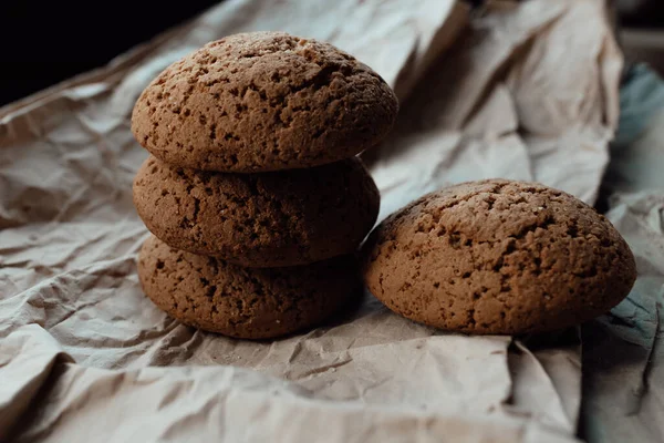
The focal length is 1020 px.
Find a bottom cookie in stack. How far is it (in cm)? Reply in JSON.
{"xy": [245, 291], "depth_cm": 27.5}
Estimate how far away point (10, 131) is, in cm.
33.3
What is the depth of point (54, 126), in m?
0.347
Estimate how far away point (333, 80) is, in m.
0.252
